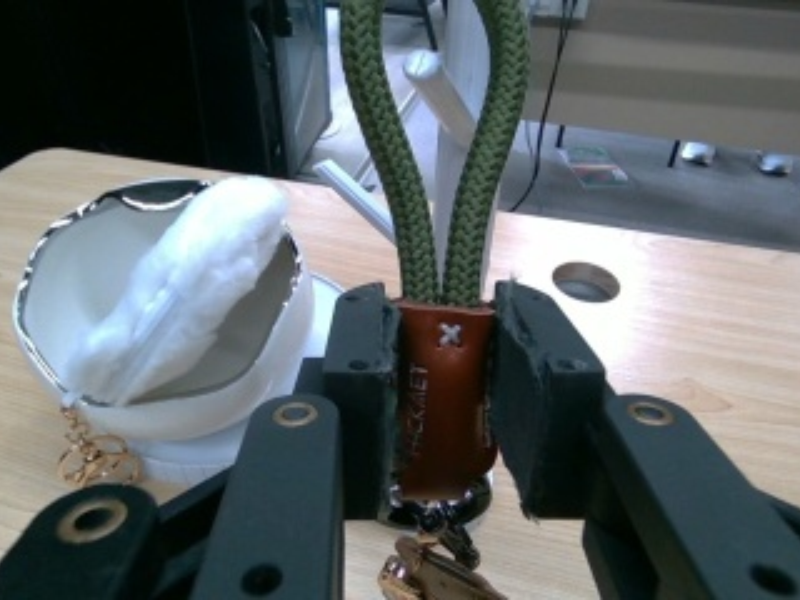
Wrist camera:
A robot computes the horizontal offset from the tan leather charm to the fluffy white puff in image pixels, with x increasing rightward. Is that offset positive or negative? negative
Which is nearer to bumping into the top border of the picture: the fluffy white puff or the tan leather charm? the fluffy white puff
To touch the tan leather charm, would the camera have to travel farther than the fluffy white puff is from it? no
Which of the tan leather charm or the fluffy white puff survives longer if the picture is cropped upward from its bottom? the fluffy white puff
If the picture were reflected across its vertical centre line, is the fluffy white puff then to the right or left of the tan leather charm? right
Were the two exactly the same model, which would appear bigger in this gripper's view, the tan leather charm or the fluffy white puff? the tan leather charm
